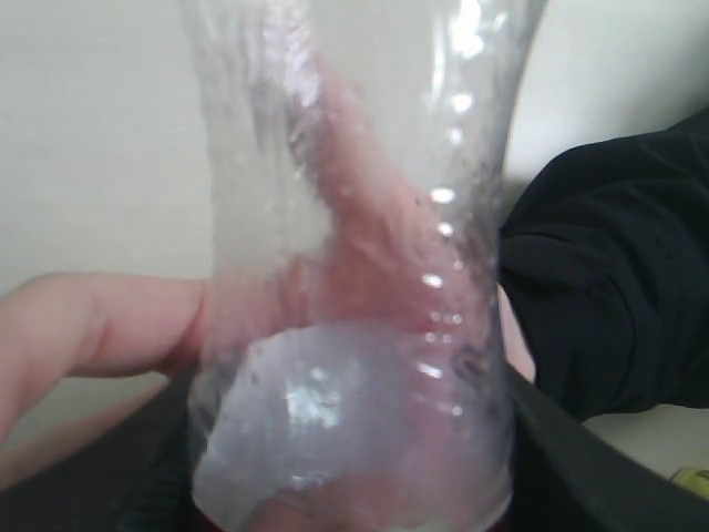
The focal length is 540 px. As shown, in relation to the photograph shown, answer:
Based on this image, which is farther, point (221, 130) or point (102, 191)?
point (221, 130)

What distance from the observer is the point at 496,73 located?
1.058 ft

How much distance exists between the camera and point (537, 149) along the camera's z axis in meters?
0.34

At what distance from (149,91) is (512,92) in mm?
208

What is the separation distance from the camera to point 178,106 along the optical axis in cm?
23.0

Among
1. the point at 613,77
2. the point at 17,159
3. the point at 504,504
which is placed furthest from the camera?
the point at 613,77

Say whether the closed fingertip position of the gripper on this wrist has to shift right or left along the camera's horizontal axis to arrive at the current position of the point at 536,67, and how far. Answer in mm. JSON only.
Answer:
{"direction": "right", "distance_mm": 114}

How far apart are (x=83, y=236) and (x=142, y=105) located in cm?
5.7

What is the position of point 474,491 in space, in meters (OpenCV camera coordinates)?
(0.015, 0.030, 0.067)

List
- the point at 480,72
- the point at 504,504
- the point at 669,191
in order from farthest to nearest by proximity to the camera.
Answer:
the point at 480,72, the point at 669,191, the point at 504,504

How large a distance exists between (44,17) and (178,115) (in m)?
0.06

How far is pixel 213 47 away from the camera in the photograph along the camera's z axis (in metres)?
0.24

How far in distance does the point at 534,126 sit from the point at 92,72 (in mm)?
250

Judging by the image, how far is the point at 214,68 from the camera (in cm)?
23.7

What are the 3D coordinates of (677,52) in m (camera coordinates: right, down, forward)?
(0.254, -0.147, 0.430)

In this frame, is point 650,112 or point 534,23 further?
point 650,112

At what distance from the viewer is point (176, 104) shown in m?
0.23

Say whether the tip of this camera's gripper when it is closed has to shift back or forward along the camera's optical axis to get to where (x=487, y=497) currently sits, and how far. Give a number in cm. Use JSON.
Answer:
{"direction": "back", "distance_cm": 5.4}

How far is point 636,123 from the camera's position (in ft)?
1.30

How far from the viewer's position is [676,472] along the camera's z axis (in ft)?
1.26

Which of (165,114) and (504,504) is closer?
(504,504)

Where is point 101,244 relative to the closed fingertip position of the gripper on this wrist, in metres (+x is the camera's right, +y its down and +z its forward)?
(-0.098, -0.031, 0.092)

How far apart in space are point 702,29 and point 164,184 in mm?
457

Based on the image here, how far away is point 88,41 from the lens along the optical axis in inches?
8.43

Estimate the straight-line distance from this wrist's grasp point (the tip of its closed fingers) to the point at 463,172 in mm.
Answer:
207

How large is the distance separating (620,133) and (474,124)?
141 mm

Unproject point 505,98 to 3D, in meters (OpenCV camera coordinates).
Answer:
(0.091, -0.085, 0.324)
